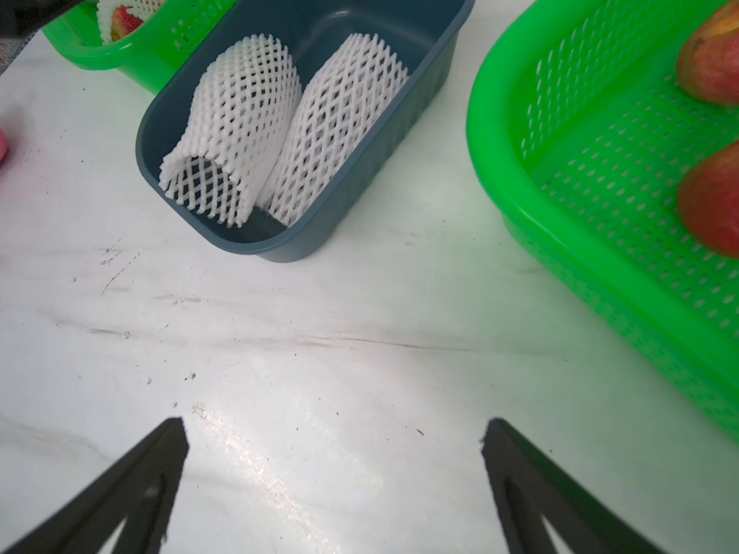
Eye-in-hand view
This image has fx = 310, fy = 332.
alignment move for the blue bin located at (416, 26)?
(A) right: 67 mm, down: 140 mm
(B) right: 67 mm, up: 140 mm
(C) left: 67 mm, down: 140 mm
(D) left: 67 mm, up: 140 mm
B
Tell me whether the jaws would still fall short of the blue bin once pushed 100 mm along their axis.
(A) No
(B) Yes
B
